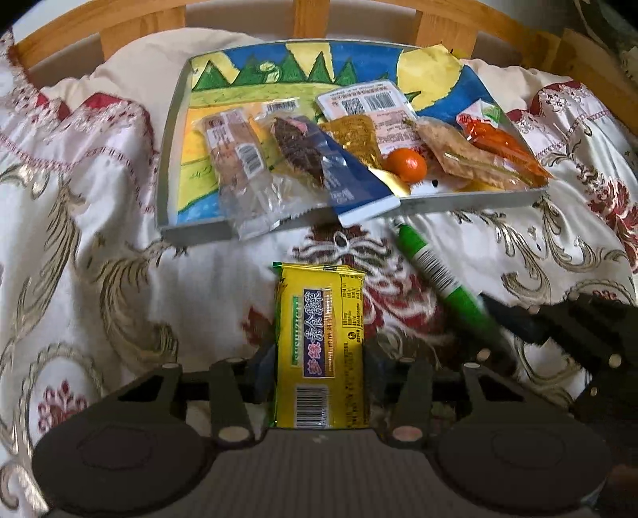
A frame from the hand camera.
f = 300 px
Quick one: depth of the small orange fruit seen at (407, 165) in metres?
Answer:
0.213 meters
Which one is closer to the lens, the grey tray seen at (191, 235) or the cream pillow seen at (152, 60), in this image?
Answer:
the grey tray
Distance from the spot at pixel (512, 146) to the flowered satin bedspread seen at (100, 259) in metres?
Answer:
0.349 meters
